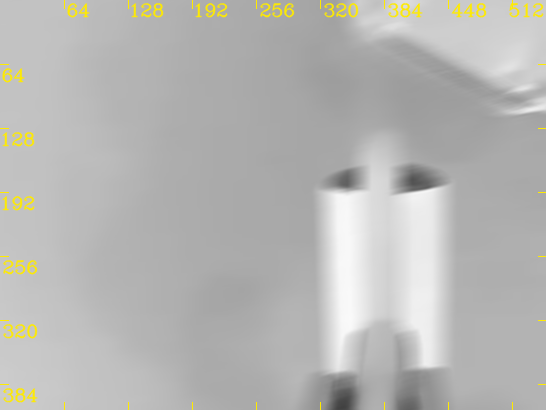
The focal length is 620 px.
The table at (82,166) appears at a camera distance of forty-five centimetres.
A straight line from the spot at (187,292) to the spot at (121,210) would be eight centimetres long.
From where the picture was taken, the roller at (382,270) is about eighteen centimetres away.
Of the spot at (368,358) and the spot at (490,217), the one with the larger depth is the spot at (490,217).
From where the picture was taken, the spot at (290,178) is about forty-one centimetres away.
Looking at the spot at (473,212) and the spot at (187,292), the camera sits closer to the spot at (473,212).
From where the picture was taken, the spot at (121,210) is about forty-five centimetres away.
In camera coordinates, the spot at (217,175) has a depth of forty-two centimetres.
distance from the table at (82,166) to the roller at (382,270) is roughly thirty-three centimetres
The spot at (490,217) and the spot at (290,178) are thirteen centimetres apart.
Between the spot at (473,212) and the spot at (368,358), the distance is twenty-four centimetres.
